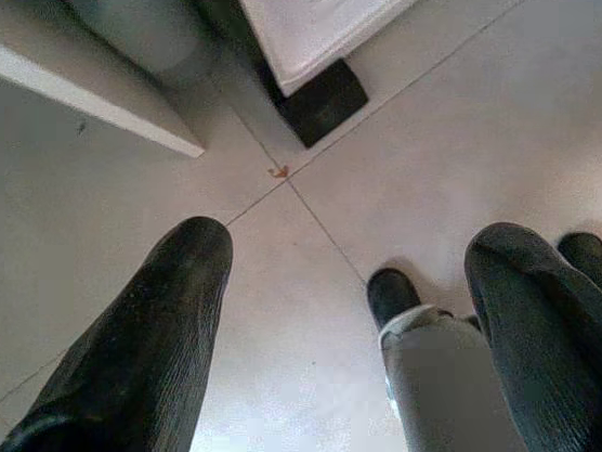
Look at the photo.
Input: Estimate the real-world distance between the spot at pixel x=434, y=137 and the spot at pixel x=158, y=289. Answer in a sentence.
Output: The distance is about 597mm.
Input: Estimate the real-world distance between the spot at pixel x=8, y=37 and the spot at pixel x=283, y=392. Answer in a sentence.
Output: The distance is about 528mm.
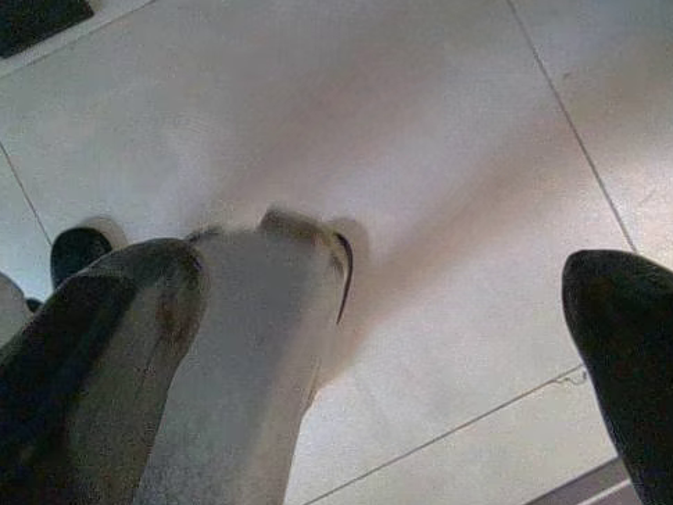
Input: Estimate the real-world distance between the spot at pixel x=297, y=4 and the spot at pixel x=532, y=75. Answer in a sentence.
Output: The distance is about 268mm.
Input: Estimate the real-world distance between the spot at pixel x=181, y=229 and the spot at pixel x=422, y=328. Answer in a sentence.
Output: The distance is about 290mm.
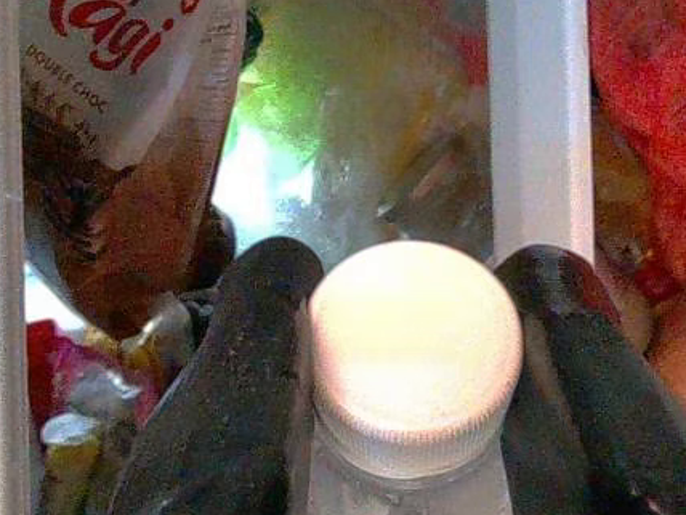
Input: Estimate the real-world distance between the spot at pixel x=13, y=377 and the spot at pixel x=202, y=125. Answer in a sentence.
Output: The distance is about 202mm.
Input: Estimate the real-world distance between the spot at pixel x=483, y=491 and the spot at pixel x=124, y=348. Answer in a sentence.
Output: The distance is about 296mm.
